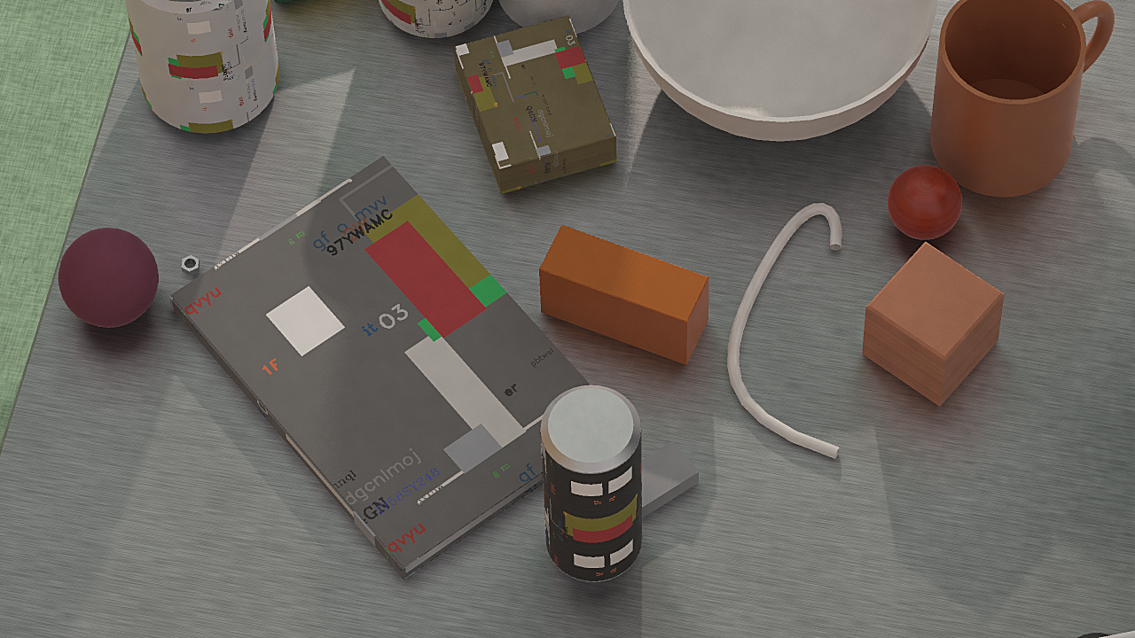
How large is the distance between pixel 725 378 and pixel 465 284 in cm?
15.8

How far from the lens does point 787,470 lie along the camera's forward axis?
2.37 metres

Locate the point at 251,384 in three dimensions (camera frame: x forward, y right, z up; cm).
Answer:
(239.2, -17.8, -3.7)

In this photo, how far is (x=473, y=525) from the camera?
7.729ft

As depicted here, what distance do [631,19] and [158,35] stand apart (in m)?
0.27

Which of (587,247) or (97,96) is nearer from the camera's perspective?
(587,247)

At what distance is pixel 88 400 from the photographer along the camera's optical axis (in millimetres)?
2404

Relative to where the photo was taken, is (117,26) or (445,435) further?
(117,26)

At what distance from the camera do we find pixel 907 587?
7.660 feet

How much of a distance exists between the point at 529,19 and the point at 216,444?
329mm

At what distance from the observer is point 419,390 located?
2.39 meters

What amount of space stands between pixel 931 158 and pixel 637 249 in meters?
0.18

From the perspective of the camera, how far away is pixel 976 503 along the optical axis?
2.36 meters

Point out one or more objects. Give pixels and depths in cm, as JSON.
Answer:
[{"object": "mug", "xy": [1012, 89], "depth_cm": 249.4}, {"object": "nut", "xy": [190, 260], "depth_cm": 244.7}]

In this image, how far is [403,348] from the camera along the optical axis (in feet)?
7.88

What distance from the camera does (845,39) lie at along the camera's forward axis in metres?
2.51

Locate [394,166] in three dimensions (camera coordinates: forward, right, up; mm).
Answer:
(2480, -101, 89)
